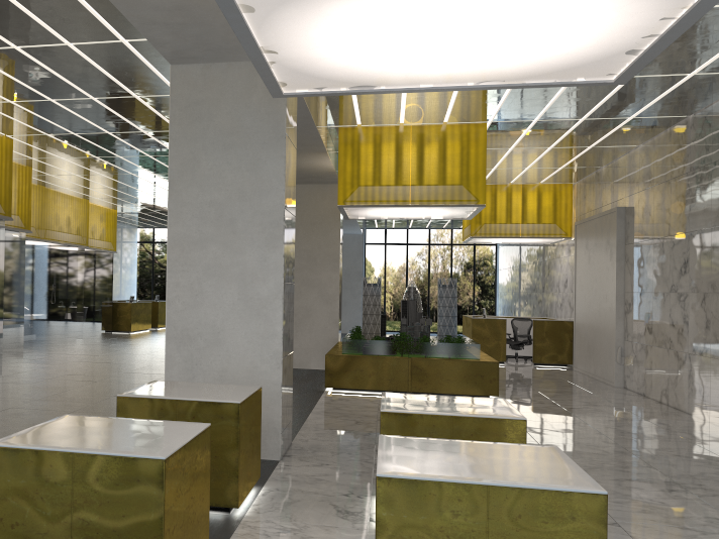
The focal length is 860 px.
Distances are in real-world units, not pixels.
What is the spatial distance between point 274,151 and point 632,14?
6032 millimetres

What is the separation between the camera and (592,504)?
5.42m

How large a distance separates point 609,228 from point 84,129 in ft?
45.8

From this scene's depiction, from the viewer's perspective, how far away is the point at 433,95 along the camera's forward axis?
54.5ft

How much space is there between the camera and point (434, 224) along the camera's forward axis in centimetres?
4776

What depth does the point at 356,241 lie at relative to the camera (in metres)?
47.9

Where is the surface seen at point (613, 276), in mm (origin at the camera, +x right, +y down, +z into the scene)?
(6270, 172, 24362)

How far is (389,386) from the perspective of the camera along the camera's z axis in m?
19.7

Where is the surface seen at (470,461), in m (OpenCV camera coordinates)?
(0.70, 1.28, 6.08)

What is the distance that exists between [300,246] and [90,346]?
10.2m

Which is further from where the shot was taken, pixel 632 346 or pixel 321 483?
pixel 632 346

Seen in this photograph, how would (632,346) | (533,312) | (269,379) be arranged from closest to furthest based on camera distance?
(269,379) < (632,346) < (533,312)

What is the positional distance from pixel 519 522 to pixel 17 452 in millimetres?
3206

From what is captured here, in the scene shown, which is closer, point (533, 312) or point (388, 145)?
point (388, 145)

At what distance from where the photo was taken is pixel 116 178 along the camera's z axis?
27802mm

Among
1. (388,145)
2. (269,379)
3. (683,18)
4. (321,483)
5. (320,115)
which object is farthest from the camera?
(388,145)

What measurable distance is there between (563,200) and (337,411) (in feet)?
52.2

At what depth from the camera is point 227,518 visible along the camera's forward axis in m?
8.45

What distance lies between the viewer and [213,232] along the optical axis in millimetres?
11638

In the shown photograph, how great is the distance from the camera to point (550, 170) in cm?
2694

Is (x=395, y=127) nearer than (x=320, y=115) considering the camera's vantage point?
No

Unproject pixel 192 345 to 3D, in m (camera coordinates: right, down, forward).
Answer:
(-2.25, 1.04, 11.61)

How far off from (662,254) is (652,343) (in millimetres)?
2082
